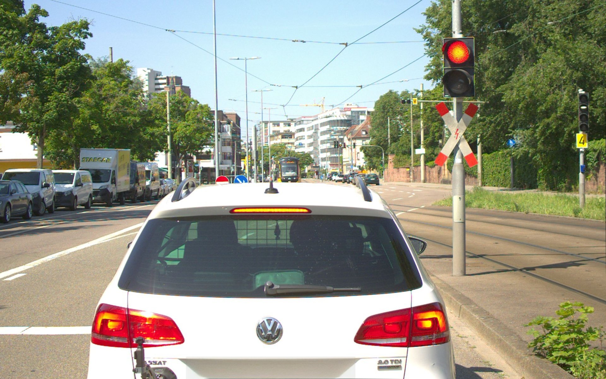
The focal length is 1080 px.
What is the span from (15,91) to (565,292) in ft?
125

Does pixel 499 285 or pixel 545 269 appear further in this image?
pixel 545 269

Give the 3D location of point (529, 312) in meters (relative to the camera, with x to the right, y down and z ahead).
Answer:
(2.18, 1.20, 10.32)

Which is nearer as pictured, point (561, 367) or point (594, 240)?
point (561, 367)

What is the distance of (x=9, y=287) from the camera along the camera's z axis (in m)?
14.5

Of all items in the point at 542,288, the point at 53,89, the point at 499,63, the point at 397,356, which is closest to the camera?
the point at 397,356

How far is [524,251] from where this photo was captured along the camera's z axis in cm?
1792

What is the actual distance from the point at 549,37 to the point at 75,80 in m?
24.8

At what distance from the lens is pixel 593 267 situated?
1490 cm

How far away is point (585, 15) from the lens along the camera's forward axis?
5318cm

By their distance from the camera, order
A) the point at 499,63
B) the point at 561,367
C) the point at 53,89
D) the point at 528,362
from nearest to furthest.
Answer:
the point at 561,367 < the point at 528,362 < the point at 53,89 < the point at 499,63

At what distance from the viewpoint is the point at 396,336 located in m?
4.48

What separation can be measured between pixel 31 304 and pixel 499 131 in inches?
1936

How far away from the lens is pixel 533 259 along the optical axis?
54.1ft

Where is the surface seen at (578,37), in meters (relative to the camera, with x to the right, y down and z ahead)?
(14.46, -7.69, 56.44)

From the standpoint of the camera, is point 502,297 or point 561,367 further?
point 502,297

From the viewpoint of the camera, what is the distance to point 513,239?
2159 centimetres

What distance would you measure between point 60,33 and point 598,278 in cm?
4661

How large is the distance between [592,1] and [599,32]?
15.7 ft

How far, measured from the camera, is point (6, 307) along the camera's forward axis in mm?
12284

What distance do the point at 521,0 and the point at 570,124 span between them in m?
6.73

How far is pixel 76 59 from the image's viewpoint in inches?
2229

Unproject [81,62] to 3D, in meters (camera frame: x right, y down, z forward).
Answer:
(-11.10, -6.19, 54.78)
